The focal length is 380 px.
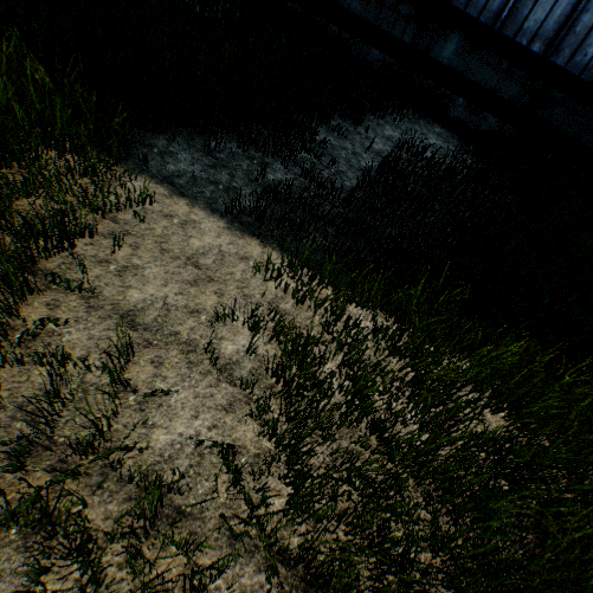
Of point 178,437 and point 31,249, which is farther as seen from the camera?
point 31,249

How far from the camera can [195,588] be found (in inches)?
89.7

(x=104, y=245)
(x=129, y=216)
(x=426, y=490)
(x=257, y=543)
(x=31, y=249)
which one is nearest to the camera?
(x=257, y=543)

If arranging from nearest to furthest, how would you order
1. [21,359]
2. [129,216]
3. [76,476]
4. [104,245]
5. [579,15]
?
[76,476]
[21,359]
[104,245]
[129,216]
[579,15]

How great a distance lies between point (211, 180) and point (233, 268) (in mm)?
1623

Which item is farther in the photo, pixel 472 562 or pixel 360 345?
pixel 360 345

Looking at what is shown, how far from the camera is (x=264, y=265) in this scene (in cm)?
449

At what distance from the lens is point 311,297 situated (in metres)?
4.00

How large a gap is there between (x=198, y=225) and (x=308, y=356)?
7.00 ft

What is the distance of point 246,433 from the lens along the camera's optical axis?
3114mm

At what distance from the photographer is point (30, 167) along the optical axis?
4.09 m

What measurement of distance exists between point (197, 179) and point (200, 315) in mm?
2269

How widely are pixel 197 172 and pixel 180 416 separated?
136 inches

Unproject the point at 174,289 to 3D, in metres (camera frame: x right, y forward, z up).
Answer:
(-1.20, 3.87, 0.06)

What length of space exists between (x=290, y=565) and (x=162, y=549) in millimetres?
836

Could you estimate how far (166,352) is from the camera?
339 centimetres

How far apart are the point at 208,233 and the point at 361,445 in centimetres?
289

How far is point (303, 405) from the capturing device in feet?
11.3

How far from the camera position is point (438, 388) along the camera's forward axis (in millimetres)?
3700

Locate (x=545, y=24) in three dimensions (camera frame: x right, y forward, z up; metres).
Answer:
(6.04, 9.04, 6.58)

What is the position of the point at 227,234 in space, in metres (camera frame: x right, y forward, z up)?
(-0.81, 4.64, 0.73)

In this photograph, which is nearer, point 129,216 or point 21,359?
point 21,359

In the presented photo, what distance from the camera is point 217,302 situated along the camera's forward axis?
3.92m
